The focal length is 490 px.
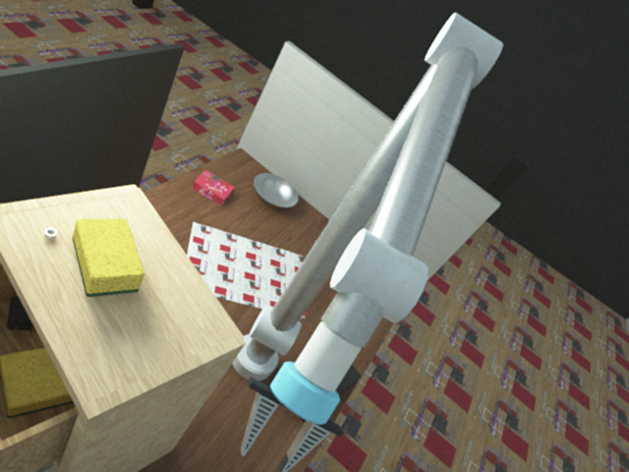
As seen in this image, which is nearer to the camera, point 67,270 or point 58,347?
point 58,347

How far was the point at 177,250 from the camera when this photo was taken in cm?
67.6

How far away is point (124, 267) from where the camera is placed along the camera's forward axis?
1.881 ft

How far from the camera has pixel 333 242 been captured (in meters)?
0.812

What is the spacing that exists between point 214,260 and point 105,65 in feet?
1.923

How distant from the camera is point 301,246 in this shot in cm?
134.1

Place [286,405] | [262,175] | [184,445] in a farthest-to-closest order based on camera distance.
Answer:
[262,175], [184,445], [286,405]

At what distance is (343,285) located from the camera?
491mm

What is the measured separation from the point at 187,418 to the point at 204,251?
50.3cm

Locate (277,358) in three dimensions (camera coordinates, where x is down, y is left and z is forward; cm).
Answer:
(25.0, 7.5, 101.1)

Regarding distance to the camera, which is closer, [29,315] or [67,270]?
[29,315]

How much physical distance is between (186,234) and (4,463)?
2.352ft

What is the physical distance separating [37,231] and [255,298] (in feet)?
1.957

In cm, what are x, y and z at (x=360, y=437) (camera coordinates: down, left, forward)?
(86.3, -19.6, 212.1)

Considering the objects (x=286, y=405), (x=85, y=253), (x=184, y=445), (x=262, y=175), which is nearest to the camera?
(x=286, y=405)

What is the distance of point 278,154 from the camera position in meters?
1.474

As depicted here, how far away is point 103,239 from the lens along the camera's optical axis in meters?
0.587

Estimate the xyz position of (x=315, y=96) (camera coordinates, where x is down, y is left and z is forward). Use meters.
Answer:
(-0.377, -0.004, 1.340)

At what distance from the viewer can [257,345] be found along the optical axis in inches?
37.45

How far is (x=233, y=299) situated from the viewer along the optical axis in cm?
110.6

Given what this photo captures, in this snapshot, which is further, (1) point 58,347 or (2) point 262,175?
(2) point 262,175

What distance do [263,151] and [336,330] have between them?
3.538 feet

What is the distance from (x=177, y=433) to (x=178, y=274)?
0.275 metres
